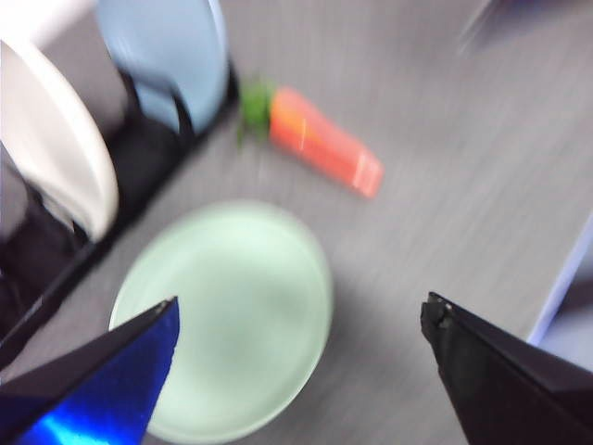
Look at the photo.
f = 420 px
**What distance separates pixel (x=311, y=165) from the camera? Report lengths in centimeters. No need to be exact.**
Around 46 centimeters.

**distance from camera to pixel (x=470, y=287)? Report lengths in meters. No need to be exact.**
Roughly 0.37 meters.

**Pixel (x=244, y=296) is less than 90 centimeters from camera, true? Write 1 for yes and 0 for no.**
1

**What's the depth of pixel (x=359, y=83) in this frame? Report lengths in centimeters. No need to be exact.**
About 50 centimeters.

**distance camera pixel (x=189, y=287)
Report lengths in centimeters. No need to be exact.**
I'd estimate 41 centimeters.

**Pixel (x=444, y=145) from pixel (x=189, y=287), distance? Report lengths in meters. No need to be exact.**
Somewhere around 0.30 meters.

